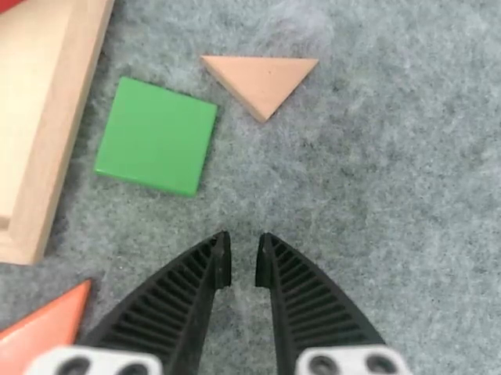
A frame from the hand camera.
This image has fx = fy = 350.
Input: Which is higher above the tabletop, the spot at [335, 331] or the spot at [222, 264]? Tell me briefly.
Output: It's the spot at [335, 331].
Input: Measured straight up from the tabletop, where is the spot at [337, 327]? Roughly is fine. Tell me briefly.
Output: It's 5cm up.
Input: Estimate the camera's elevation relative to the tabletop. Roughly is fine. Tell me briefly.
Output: It's 13cm up.
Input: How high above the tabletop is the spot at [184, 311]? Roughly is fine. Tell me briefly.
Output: Its height is 4cm.
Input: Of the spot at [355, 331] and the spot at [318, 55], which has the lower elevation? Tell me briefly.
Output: The spot at [318, 55] is lower.
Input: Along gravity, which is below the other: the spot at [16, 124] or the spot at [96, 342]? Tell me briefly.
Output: The spot at [16, 124] is lower.
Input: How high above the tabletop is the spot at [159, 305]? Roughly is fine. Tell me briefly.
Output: It's 4cm up.
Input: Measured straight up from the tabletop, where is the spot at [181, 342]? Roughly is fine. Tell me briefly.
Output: Its height is 5cm.
